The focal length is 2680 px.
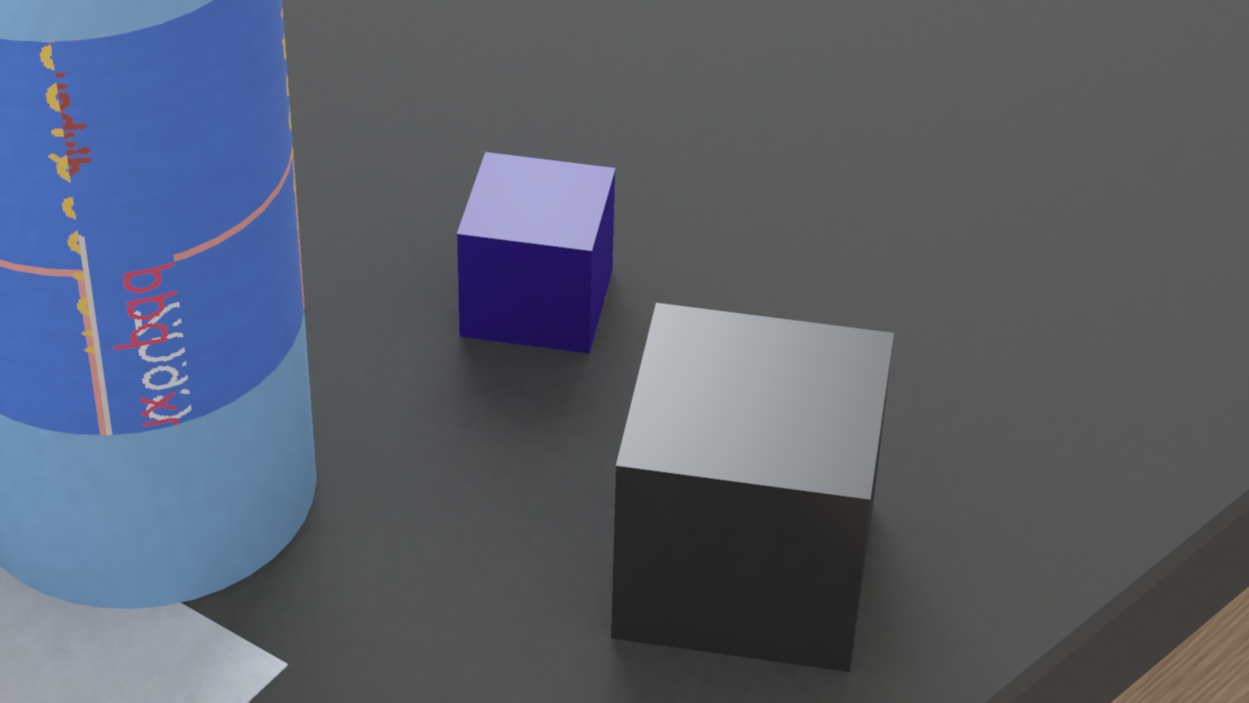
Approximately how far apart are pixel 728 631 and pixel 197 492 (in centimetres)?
9.0

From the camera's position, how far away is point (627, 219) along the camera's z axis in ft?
1.74

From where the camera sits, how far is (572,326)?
496 mm

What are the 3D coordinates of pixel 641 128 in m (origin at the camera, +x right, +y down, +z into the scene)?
(0.004, -0.046, 0.553)

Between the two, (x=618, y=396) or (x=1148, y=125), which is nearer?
(x=618, y=396)

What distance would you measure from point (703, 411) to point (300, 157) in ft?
0.48

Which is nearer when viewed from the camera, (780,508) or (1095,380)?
(780,508)

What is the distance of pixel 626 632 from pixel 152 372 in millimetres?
90

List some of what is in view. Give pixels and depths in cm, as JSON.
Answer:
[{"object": "block", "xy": [535, 252], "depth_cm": 48.6}]

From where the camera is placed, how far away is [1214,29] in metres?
0.58

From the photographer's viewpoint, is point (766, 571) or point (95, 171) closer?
point (95, 171)

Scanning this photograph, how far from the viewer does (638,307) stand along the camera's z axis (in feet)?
1.67

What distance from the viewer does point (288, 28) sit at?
1.891ft

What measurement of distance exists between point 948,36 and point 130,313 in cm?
23.5

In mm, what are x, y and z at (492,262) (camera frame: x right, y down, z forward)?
(-24, -16, 489)

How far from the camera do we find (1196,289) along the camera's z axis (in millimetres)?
518

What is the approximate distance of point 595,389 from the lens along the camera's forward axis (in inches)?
19.38

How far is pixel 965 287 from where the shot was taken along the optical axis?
517 millimetres
